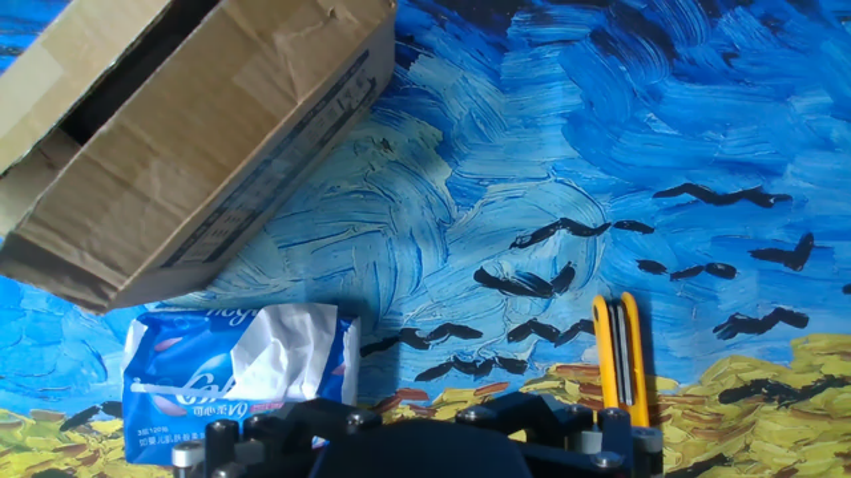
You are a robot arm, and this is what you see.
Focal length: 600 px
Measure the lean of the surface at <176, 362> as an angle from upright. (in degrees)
70
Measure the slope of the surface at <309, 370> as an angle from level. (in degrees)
19
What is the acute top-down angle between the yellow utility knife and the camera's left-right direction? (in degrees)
84
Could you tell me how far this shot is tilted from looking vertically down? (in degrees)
1
